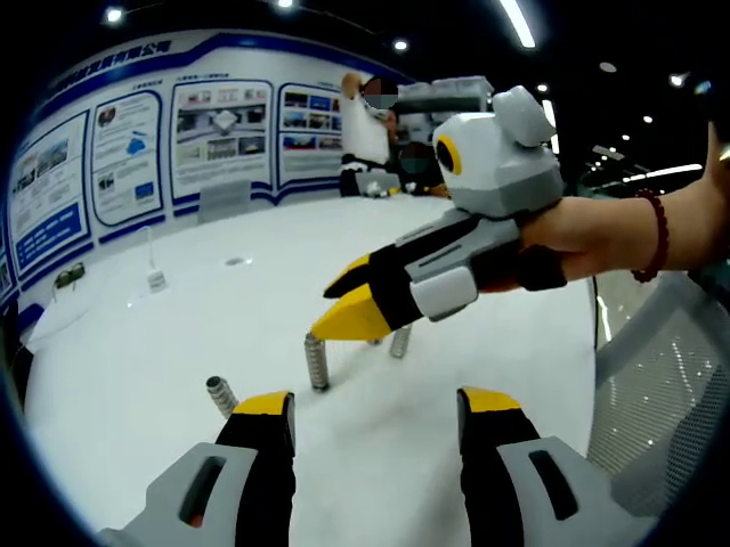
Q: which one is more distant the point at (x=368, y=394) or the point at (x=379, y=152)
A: the point at (x=379, y=152)
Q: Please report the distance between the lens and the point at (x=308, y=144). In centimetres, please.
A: about 215 cm
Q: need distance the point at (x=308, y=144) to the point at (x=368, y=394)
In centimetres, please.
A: about 254 cm
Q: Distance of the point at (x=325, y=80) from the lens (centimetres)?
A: about 192 cm
